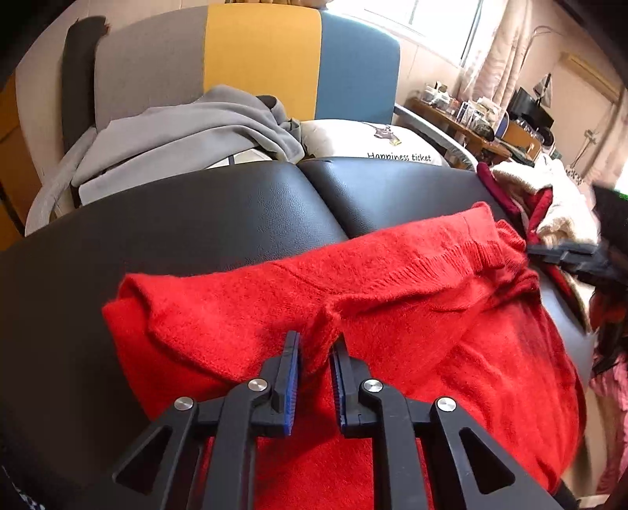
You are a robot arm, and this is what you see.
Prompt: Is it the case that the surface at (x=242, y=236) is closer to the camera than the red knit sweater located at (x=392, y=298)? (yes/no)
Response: No

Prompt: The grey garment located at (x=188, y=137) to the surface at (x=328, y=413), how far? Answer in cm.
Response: Going straight from the grey garment located at (x=188, y=137) to the surface at (x=328, y=413) covers 55.3 centimeters.

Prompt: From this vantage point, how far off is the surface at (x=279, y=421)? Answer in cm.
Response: The distance between the lens and the surface at (x=279, y=421) is 6.4 centimeters.

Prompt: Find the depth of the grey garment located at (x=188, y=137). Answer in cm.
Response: Measured from the camera, the grey garment located at (x=188, y=137) is 41.5 centimeters away.

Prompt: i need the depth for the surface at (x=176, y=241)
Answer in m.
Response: The range from the camera to the surface at (x=176, y=241) is 0.205 meters.

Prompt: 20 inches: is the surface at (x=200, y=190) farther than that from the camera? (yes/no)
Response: No

